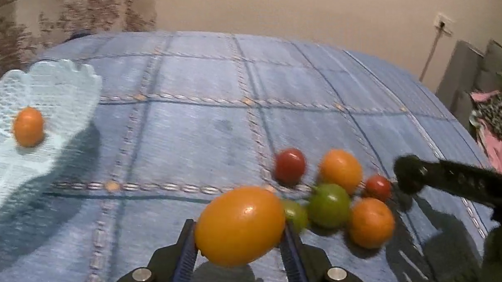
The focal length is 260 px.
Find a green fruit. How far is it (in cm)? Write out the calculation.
Pixel: (328, 202)
Opposite edges: (326, 228), (331, 183)
Span in the image = √((331 − 326)² + (228 − 183)²) = 45 px
Actual span ≈ 3.3 cm
Distance = focal length × actual span ÷ span in the image = 260 × 3.3 ÷ 45 = 19.1 cm
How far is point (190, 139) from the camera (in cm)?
23.8
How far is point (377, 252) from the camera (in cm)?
17.5
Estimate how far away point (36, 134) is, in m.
0.191
